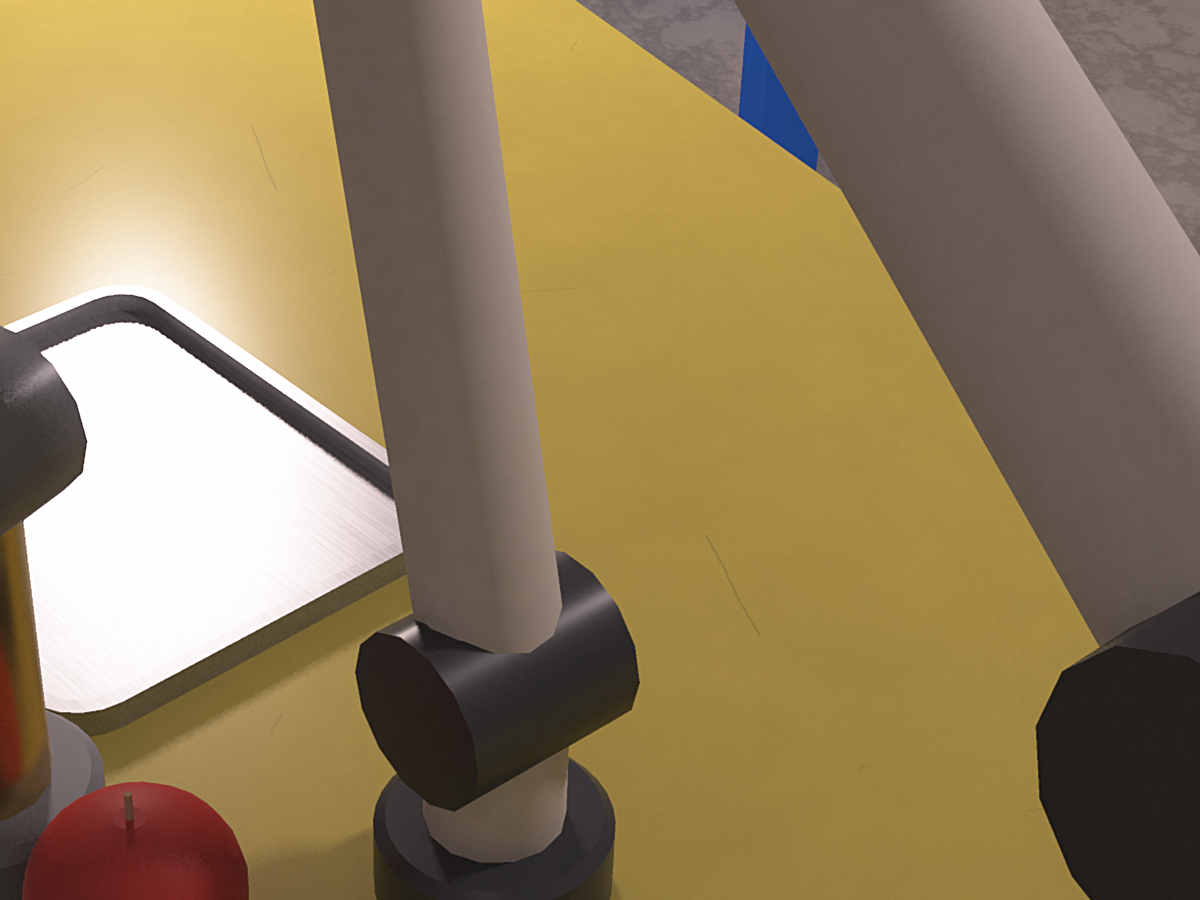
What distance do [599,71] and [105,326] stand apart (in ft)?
1.095

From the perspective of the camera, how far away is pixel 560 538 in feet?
3.389

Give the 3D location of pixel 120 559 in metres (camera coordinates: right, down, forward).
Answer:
(-0.185, 0.042, 1.007)

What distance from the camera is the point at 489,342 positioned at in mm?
751

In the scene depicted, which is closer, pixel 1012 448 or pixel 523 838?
pixel 1012 448

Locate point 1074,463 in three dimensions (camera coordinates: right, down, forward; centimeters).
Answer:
(7.5, 0.2, 41.4)

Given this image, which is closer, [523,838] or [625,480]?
[523,838]

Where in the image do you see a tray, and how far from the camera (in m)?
[190, 510], 1.033 m

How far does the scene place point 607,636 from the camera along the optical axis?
0.812m

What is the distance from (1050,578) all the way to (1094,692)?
0.638 m

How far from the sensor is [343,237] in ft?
3.964

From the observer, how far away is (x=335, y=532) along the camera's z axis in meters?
1.026

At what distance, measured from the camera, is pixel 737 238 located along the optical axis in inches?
48.07

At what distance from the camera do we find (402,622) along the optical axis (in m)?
0.804

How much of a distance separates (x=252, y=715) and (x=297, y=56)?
506mm

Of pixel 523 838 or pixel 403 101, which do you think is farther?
pixel 523 838

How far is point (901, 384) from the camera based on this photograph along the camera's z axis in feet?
3.704

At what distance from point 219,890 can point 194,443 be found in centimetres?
30.1
